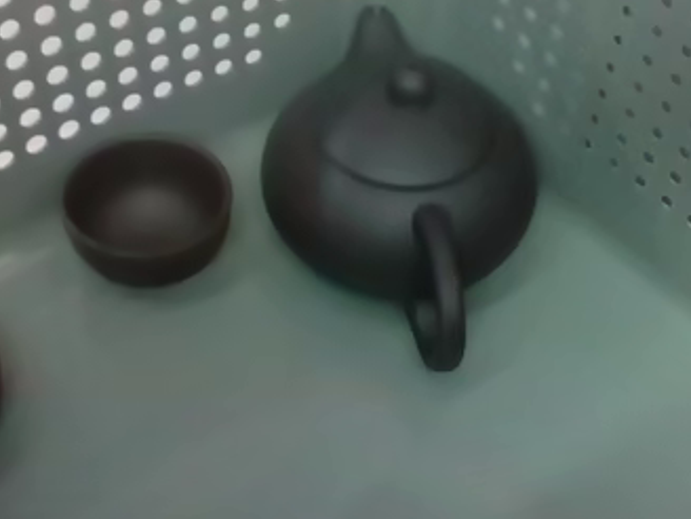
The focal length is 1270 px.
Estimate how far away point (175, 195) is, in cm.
37.1
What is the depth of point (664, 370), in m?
0.378
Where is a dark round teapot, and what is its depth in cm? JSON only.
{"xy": [401, 186], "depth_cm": 35.4}
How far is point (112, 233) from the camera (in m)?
0.365
